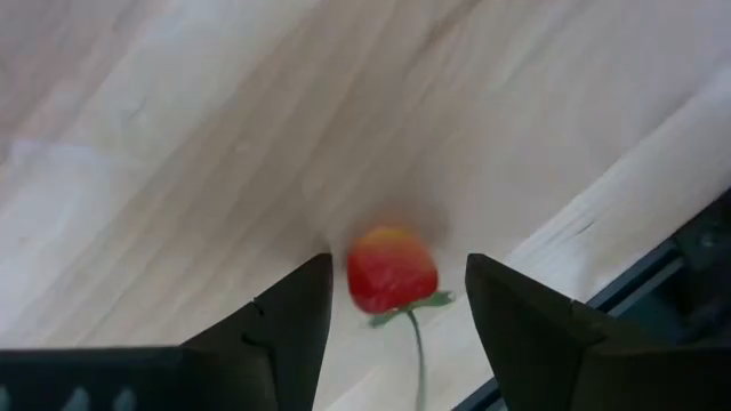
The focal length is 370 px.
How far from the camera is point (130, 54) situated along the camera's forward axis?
0.082 meters

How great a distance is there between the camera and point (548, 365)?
6.6 centimetres

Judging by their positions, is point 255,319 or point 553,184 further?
point 553,184

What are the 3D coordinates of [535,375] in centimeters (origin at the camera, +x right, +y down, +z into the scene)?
(3.2, 3.2, 7.0)

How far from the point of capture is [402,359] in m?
0.133

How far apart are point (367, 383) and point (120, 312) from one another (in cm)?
8.4

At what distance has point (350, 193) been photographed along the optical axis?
105 millimetres

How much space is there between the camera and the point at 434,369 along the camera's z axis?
139 mm

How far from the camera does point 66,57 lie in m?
0.080

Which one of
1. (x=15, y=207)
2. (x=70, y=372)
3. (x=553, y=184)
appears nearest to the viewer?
(x=70, y=372)

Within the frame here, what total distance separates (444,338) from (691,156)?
0.105 meters

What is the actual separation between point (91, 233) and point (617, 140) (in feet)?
0.507

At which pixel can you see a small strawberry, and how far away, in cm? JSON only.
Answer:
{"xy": [391, 271], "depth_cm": 10.6}

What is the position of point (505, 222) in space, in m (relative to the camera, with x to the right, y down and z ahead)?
(0.044, 0.004, 0.119)

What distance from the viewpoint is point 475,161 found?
10.9 cm

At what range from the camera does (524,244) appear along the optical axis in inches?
4.90

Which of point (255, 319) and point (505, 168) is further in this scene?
point (505, 168)

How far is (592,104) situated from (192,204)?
0.118 meters
